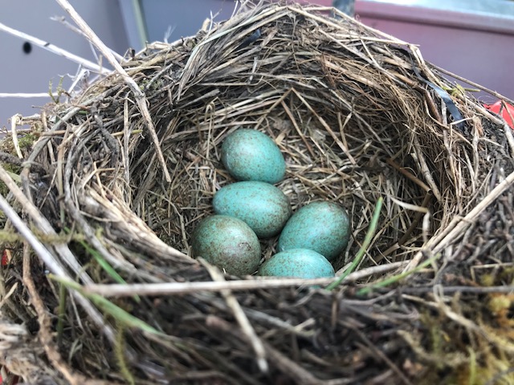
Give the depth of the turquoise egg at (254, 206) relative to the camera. Maybe 21.3 cm.
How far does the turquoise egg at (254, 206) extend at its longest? I'd put the turquoise egg at (254, 206) at 2.8 cm.
